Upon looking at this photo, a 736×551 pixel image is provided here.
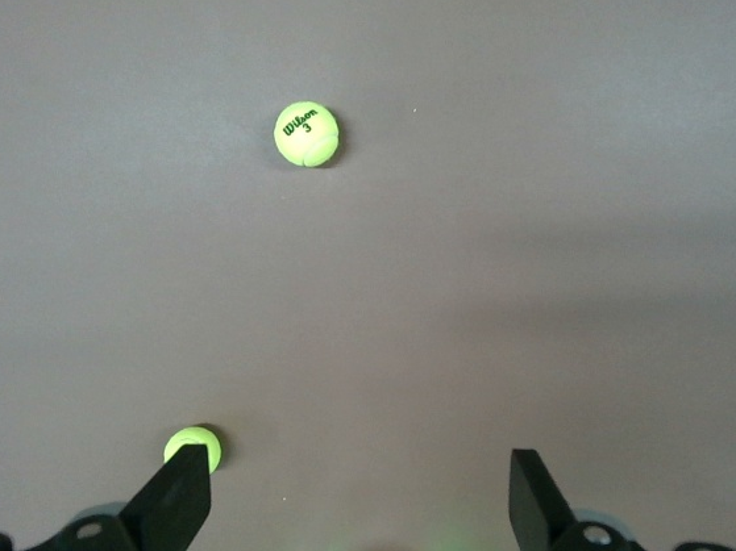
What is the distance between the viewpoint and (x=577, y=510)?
2.189ft

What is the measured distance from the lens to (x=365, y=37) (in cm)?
57.2

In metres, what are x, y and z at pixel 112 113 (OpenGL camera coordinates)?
(-0.295, 0.188, -0.606)

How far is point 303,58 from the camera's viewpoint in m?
0.580

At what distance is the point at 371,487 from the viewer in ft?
2.232

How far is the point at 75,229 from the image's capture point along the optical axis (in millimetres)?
635

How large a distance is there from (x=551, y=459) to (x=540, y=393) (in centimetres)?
9.6

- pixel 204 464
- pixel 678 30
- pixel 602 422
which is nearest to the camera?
pixel 204 464

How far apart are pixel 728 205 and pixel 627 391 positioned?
255 mm

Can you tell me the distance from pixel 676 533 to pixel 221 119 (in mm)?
797

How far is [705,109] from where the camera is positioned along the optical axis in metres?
0.563

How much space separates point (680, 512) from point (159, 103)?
2.763 ft

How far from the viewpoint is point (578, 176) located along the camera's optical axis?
0.586 m

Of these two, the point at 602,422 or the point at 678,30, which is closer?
the point at 678,30

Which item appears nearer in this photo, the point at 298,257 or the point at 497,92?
the point at 497,92

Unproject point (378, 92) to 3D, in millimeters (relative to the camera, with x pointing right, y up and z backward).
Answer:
(12, 208, -582)

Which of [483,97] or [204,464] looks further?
[483,97]

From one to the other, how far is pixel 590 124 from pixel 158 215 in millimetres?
519

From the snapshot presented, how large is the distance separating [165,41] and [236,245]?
0.241 meters

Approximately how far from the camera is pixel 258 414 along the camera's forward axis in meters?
0.669

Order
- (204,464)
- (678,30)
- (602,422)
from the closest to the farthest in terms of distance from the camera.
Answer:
1. (204,464)
2. (678,30)
3. (602,422)

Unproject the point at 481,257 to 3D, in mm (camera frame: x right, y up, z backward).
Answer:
(137, 22, -611)

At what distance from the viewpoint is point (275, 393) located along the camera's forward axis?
662mm
